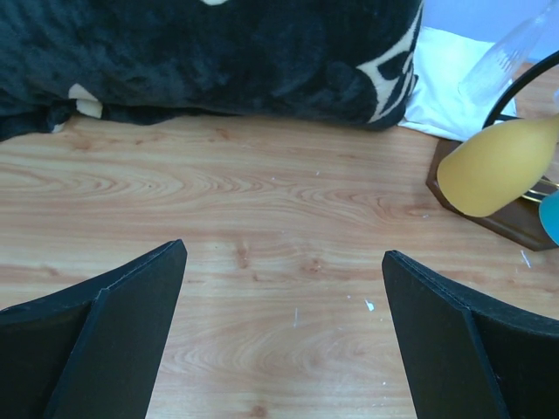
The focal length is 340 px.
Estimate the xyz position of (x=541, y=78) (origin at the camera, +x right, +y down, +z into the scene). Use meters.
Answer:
(0.498, -0.262, 0.655)

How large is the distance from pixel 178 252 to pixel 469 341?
0.110 metres

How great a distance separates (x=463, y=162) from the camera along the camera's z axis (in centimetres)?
36.8

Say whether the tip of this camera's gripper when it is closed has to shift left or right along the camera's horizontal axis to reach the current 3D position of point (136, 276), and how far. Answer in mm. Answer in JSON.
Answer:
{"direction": "left", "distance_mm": 45}

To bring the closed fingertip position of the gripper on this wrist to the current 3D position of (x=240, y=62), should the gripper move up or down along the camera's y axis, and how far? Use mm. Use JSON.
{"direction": "up", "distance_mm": 172}

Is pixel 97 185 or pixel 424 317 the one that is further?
pixel 97 185

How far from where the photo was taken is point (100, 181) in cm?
42.6

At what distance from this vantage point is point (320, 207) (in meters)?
0.462

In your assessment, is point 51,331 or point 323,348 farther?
point 323,348

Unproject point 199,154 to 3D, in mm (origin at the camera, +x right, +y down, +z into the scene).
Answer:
(-116, -80, 465)

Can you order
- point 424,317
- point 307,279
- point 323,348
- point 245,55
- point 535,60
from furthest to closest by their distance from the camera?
point 535,60
point 307,279
point 323,348
point 245,55
point 424,317

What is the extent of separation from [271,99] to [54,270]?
312mm

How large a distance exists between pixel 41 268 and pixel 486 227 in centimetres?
57.7

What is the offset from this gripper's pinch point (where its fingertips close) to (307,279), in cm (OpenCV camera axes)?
(2.9, 6.3, 26.8)

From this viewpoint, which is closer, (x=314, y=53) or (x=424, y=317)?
(x=424, y=317)

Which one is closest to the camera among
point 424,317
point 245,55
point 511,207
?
point 424,317

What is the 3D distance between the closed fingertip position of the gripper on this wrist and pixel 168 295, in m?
0.050

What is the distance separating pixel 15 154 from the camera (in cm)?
42.2

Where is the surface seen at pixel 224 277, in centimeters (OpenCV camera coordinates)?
(-7.2, 7.6, 40.3)

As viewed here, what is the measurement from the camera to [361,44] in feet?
1.189

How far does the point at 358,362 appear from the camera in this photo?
388 millimetres

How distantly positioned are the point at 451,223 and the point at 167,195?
39.3 cm

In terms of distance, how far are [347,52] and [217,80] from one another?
142mm

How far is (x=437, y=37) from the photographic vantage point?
2.011ft

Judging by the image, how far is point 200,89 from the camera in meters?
0.372

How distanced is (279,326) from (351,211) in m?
0.181

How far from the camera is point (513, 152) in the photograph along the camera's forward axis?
32.3 centimetres
